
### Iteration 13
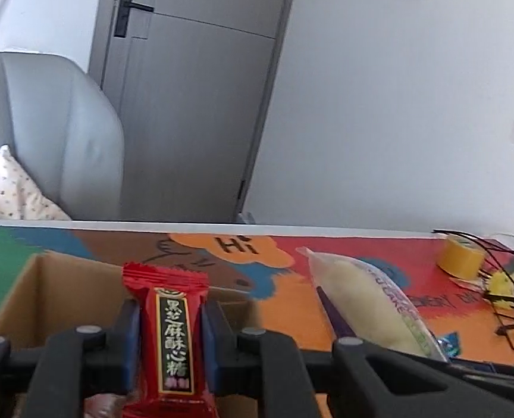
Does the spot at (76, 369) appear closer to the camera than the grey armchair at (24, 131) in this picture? yes
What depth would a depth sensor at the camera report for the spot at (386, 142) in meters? 1.43 m
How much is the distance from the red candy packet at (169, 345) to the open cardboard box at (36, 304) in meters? 0.19 m
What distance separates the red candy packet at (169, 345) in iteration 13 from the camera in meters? 0.13 m

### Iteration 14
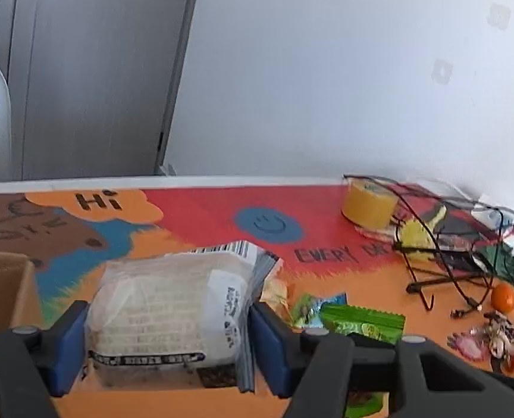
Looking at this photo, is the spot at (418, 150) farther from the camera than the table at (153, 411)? yes
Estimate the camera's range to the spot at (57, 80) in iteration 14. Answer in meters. 1.73 m
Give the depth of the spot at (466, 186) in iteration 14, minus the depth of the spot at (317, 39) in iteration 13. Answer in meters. -0.86 m
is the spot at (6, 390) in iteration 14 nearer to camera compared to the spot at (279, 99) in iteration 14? yes
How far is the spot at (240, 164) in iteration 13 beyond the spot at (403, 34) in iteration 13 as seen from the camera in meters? 0.91 m
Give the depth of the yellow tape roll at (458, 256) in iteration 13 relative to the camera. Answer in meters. 0.69 m
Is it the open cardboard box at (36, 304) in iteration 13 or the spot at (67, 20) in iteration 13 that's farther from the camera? the spot at (67, 20) in iteration 13
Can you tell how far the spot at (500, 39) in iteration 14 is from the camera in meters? 0.82 m
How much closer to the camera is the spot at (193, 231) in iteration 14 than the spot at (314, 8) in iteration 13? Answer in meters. 1.29 m
